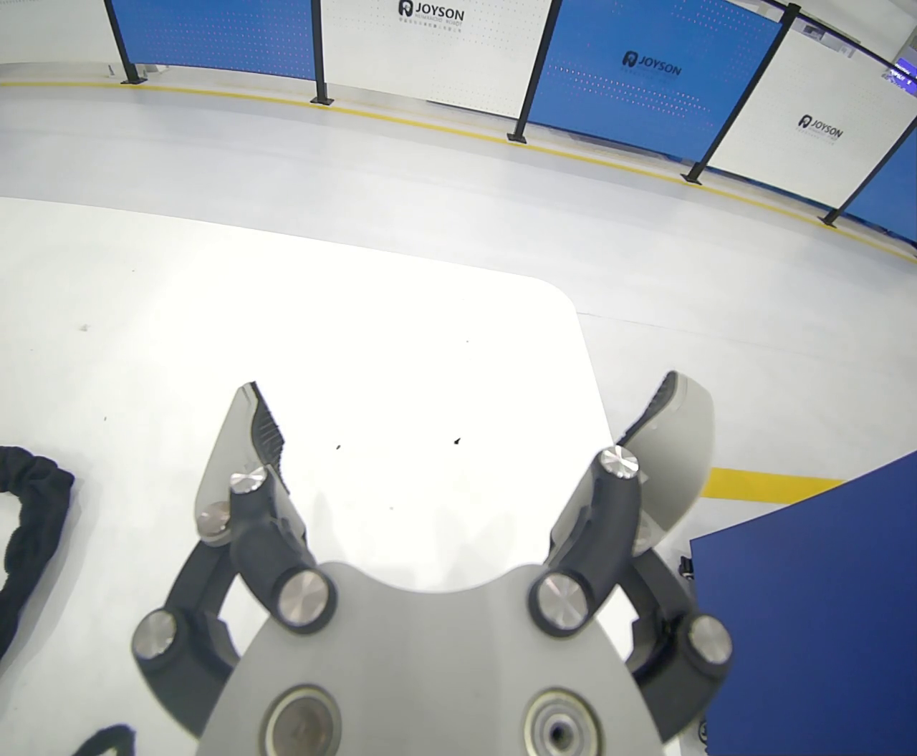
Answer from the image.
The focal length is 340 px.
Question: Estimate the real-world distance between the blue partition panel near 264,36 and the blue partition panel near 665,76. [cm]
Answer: 264.0 centimetres.

